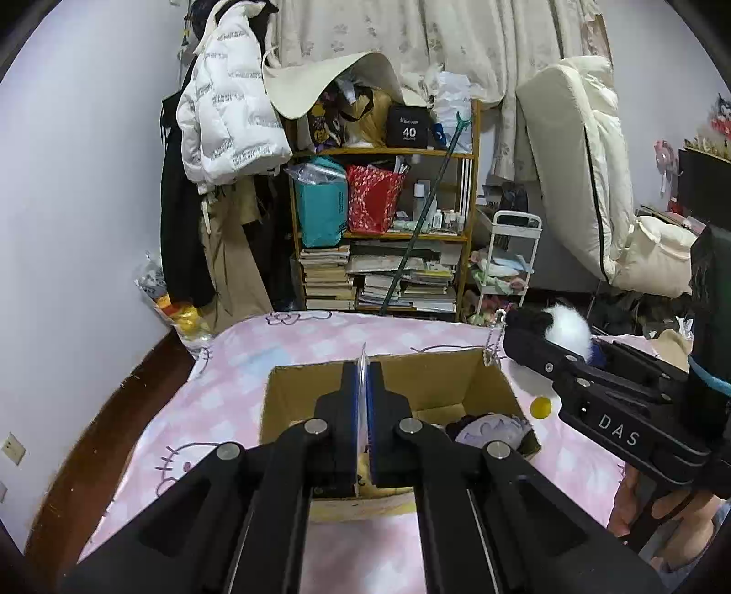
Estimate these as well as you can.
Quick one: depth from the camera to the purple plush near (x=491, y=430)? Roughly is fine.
8 inches

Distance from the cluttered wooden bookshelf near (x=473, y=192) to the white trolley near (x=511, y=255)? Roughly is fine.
13 inches

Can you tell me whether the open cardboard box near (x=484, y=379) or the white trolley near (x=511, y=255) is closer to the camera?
the open cardboard box

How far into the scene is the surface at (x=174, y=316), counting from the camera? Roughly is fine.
36 inches

